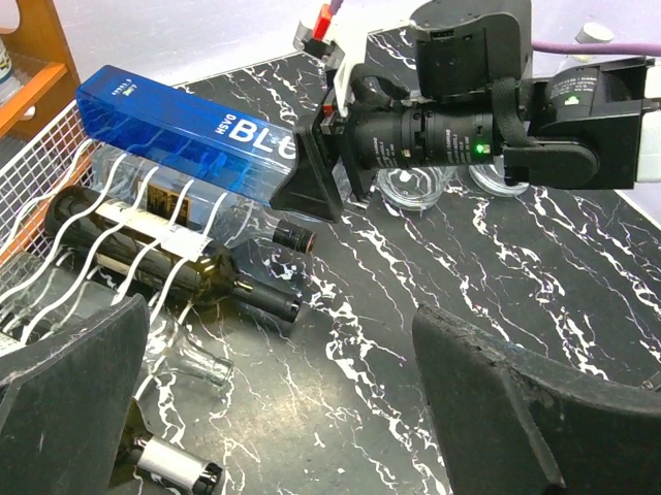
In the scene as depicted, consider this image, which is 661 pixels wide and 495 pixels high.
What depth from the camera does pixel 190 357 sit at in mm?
423

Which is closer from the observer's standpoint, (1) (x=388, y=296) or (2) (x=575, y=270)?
(1) (x=388, y=296)

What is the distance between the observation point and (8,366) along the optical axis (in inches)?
3.16

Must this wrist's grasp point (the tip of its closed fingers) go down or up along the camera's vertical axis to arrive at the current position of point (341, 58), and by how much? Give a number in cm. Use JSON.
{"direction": "up", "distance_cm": 15.8}

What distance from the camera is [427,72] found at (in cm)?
31.1

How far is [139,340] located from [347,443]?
36.9 centimetres

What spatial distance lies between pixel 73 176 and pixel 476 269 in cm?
51.6

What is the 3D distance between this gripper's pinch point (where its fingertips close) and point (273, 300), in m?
0.33

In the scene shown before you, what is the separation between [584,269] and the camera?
633 mm

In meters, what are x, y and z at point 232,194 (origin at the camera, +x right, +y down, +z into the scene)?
(-0.103, -0.056, 0.461)

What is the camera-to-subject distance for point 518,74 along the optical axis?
0.975ft

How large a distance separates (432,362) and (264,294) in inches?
13.93

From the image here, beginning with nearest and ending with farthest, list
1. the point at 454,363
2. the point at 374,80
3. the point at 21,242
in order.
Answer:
the point at 454,363
the point at 374,80
the point at 21,242

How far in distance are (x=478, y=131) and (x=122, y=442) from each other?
0.38 m

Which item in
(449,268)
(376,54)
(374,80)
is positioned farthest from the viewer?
(376,54)

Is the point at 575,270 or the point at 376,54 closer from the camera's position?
the point at 575,270

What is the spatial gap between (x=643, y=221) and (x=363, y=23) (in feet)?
1.93

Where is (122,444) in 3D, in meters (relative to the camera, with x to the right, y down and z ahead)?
(-0.179, 0.171, 0.364)

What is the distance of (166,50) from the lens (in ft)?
2.21

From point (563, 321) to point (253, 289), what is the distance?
0.39 metres

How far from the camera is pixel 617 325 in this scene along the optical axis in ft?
1.95

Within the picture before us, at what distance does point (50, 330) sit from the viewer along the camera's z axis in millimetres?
432

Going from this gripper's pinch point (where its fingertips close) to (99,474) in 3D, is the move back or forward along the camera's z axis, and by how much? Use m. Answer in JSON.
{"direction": "back", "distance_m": 0.043}

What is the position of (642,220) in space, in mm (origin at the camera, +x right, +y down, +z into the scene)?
(460, -40, 707)

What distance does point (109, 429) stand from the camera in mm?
112

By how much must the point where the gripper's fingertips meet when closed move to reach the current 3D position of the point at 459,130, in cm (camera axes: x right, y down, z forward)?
(11.0, -10.4, 18.6)

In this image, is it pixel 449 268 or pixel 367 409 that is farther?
pixel 449 268
